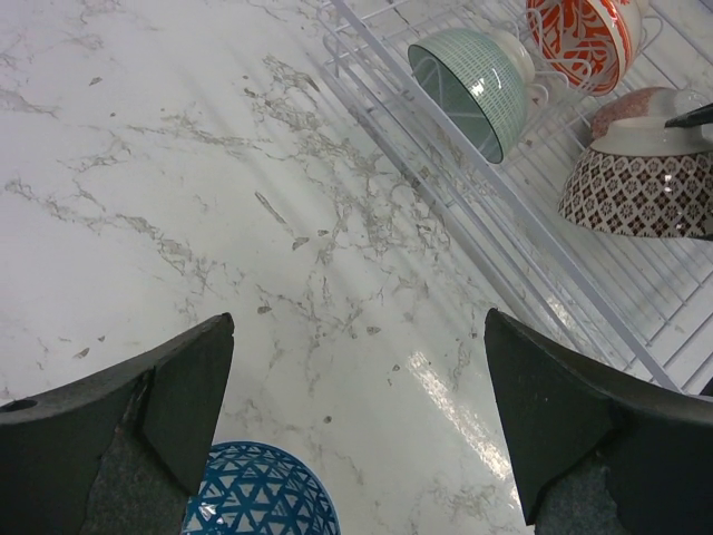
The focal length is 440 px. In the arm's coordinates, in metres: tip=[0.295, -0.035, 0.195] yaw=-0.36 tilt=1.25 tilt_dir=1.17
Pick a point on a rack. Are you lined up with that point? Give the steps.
Rack: pixel (625, 300)
Spot straight below the gripper: (328, 383)
Gap right in the image ≈ 0.265 m
Gap up in the image ≈ 0.076 m
Image right, in the arm's axes = (cos(yaw), sin(yaw)) = (cos(-0.36), sin(-0.36)) = (0.936, -0.352)
Image up, in the arm's axes = (-sin(yaw), cos(yaw)) = (0.352, 0.936)
Move = gap right · image right + gap up · image up = 0.265 · (0.936, -0.352) + 0.076 · (0.352, 0.936) = (0.275, -0.022) m
New position = tip + move = (0.295, -0.035) + (0.275, -0.022) = (0.570, -0.057) m
Distance to move = √(0.275² + (-0.022)²) = 0.276 m
Lined up (within 0.02 m)? 0.276 ≥ 0.02, so no
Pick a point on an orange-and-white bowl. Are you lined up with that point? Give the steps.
Orange-and-white bowl: pixel (591, 38)
Spot straight below the gripper: (328, 383)
Gap right in the image ≈ 0.230 m
Gap up in the image ≈ 0.306 m
Image right, in the arm's axes = (cos(yaw), sin(yaw)) = (cos(-0.36), sin(-0.36)) = (0.936, -0.352)
Image up, in the arm's axes = (-sin(yaw), cos(yaw)) = (0.352, 0.936)
Move = gap right · image right + gap up · image up = 0.230 · (0.936, -0.352) + 0.306 · (0.352, 0.936) = (0.323, 0.205) m
New position = tip + move = (0.295, -0.035) + (0.323, 0.205) = (0.618, 0.170) m
Distance to move = √(0.323² + 0.205²) = 0.383 m
Lined up (within 0.02 m)? 0.383 ≥ 0.02, so no
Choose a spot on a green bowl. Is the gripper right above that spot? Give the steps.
Green bowl: pixel (476, 73)
Spot straight below the gripper: (328, 383)
Gap right in the image ≈ 0.085 m
Gap up in the image ≈ 0.186 m
Image right, in the arm's axes = (cos(yaw), sin(yaw)) = (cos(-0.36), sin(-0.36)) = (0.936, -0.352)
Image up, in the arm's axes = (-sin(yaw), cos(yaw)) = (0.352, 0.936)
Move = gap right · image right + gap up · image up = 0.085 · (0.936, -0.352) + 0.186 · (0.352, 0.936) = (0.145, 0.144) m
New position = tip + move = (0.295, -0.035) + (0.145, 0.144) = (0.440, 0.109) m
Distance to move = √(0.145² + 0.144²) = 0.204 m
Lined up (within 0.02 m)? 0.204 ≥ 0.02, so no
